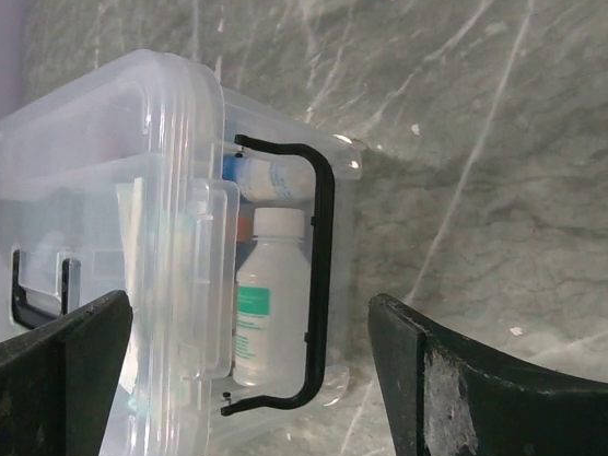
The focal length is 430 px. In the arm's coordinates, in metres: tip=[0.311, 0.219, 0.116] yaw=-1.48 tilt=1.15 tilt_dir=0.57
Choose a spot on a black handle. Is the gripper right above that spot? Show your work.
Black handle: pixel (322, 220)
Going straight down, the gripper lands at: (322, 295)
Offset right in the picture: about 0.003 m
Offset up in the picture: about 0.031 m
Picture right, in the arm's axes = (cos(yaw), sin(yaw)) = (cos(-1.48), sin(-1.48)) = (0.091, -0.996)
Picture up, in the arm's axes = (-sin(yaw), cos(yaw)) = (0.996, 0.091)
Move = offset right * picture right + offset up * picture up = 0.003 * (0.091, -0.996) + 0.031 * (0.996, 0.091) = (0.031, 0.000) m
New position = tip + move = (0.311, 0.219) + (0.031, 0.000) = (0.342, 0.219) m
Distance to move = sqrt(0.031^2 + 0.000^2) = 0.031 m
Lined up (within 0.02 m)? 0.031 >= 0.02, so no
